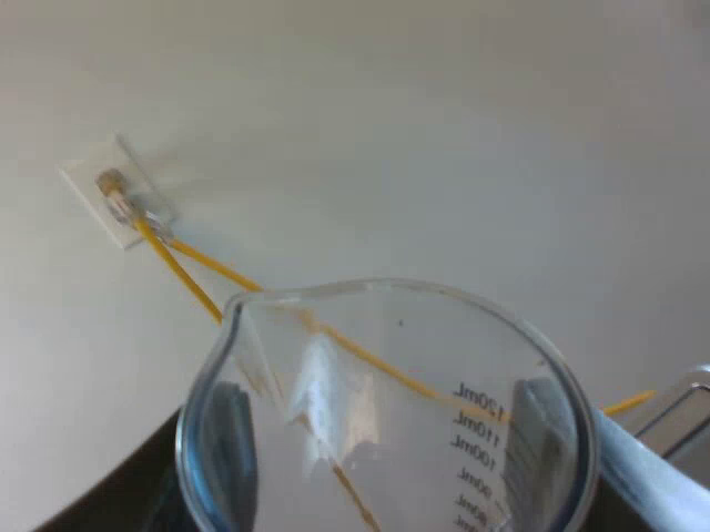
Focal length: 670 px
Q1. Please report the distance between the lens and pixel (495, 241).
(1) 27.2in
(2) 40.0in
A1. 2

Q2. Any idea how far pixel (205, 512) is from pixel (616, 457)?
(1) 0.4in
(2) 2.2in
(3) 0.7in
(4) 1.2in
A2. 2

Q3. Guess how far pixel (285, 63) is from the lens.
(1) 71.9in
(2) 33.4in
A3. 2

